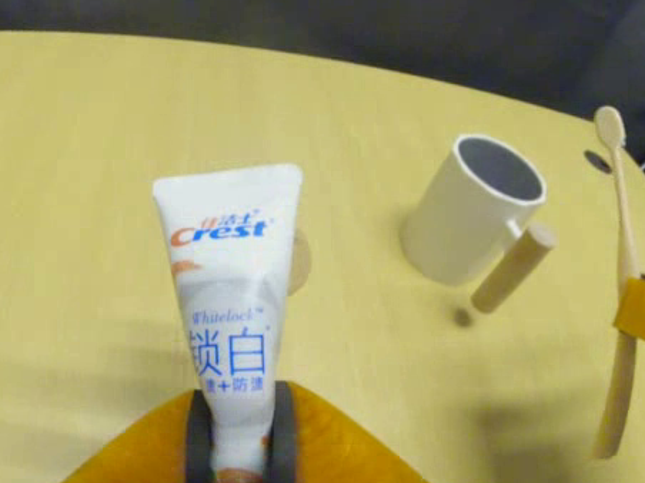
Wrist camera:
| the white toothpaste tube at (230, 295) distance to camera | 4 inches. |
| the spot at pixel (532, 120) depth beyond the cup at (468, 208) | 15 inches. |
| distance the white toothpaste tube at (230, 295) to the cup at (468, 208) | 10 inches. |
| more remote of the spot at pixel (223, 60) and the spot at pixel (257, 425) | The spot at pixel (223, 60). |
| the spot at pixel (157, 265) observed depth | 12 inches. |
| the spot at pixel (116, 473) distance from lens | 3 inches. |
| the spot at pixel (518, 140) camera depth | 25 inches. |
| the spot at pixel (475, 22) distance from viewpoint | 29 inches. |
